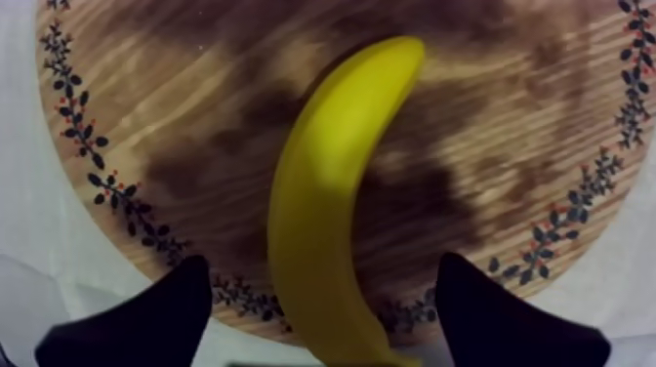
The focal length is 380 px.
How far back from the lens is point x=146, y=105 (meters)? 0.147
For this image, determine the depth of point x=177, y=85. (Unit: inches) 5.7
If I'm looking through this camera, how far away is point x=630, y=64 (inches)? 5.1
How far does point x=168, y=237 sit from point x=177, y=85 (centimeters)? 7.0
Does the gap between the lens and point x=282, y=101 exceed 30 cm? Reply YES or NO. NO.
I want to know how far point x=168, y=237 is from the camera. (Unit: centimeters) 16.3
